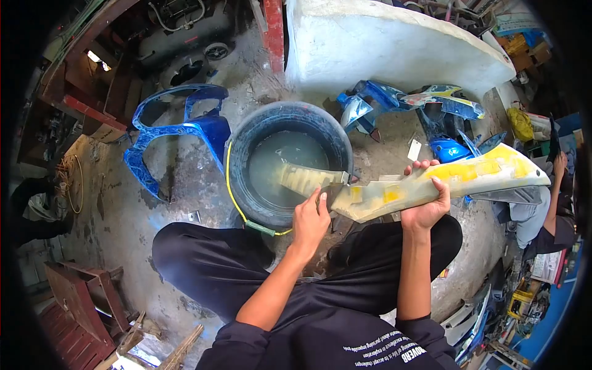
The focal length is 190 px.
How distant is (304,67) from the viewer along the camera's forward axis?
0.465 metres

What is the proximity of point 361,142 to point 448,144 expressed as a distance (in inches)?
16.43

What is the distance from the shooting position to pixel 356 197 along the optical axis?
0.381 meters

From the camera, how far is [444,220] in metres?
0.312

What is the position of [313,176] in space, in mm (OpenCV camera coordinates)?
(37, -38, 500)

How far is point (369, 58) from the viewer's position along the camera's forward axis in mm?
451

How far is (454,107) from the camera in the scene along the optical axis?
1.882ft

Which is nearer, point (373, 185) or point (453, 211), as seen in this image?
point (373, 185)

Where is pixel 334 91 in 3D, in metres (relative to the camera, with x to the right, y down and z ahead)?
(0.133, -0.384, 0.651)

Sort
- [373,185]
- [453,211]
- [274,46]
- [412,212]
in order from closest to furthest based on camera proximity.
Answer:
[412,212]
[373,185]
[274,46]
[453,211]

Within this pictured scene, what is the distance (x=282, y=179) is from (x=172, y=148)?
0.572 meters

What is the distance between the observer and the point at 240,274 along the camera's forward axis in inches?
13.99

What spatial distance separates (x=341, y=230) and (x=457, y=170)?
1.735 feet

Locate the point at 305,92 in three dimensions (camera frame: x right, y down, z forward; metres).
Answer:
(0.023, -0.356, 0.624)

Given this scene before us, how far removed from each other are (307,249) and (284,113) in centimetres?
37.0

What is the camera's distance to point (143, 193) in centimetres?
70.7

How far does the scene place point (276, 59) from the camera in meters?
0.577

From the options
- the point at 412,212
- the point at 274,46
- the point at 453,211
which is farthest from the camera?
the point at 453,211

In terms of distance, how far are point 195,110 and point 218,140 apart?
0.380 metres

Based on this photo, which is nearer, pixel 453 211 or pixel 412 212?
pixel 412 212

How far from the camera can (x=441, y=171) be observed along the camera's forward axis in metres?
0.250

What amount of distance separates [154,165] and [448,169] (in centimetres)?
106.8

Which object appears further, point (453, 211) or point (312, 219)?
point (453, 211)
